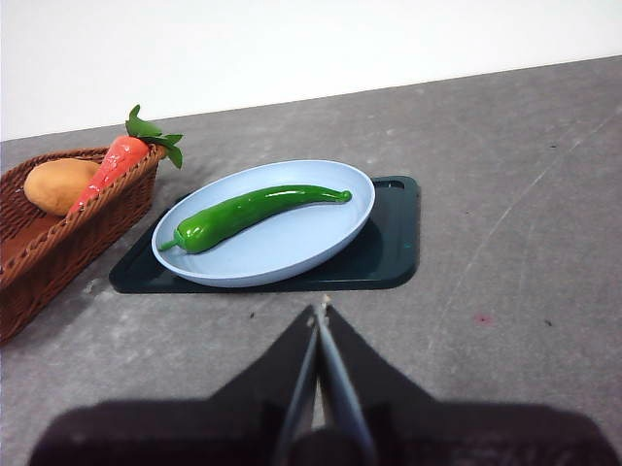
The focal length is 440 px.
Prompt: depth of pixel (48, 132)
Round it. Tell me briefly.
Response: Depth: 86 cm.

Prompt: what depth is pixel (192, 75) at
Round it. Answer in a sentence.
Response: Its depth is about 75 cm.

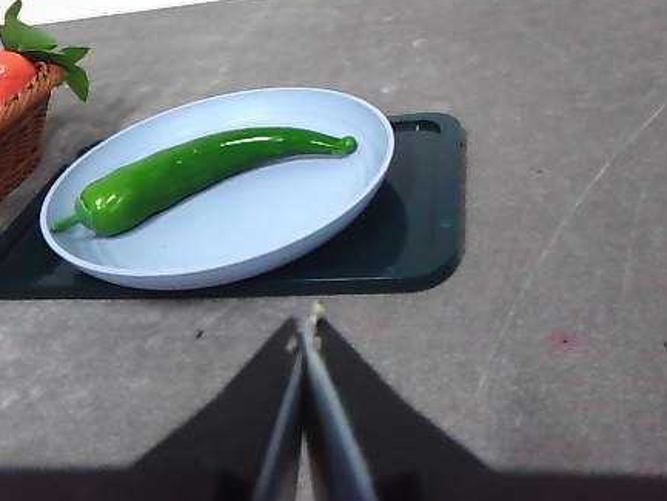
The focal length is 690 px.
Prompt: depth of pixel (228, 319)
Round it. Tell me briefly.
Response: Depth: 33 cm.

Prompt: what depth is pixel (145, 359) at
Round it. Answer in a sentence.
Response: Its depth is about 32 cm.

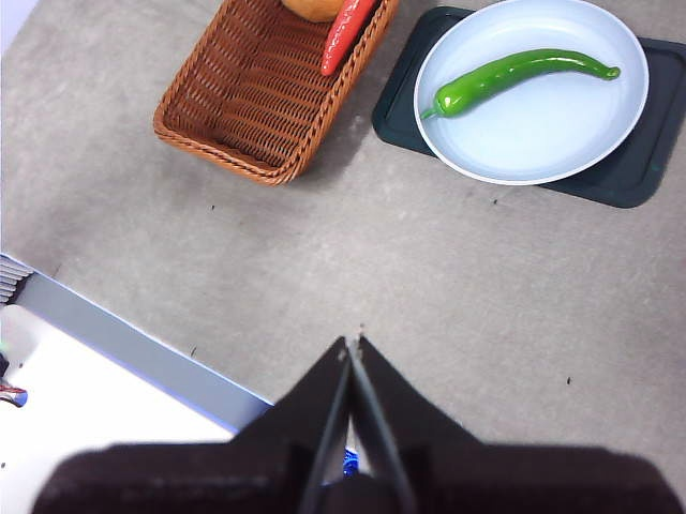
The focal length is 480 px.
Prompt: depth of pixel (10, 193)
Round it. Tell me briefly.
Response: Depth: 64 cm.

Prompt: what depth is pixel (122, 394) at
Round it. Answer in a sentence.
Response: Its depth is about 51 cm.

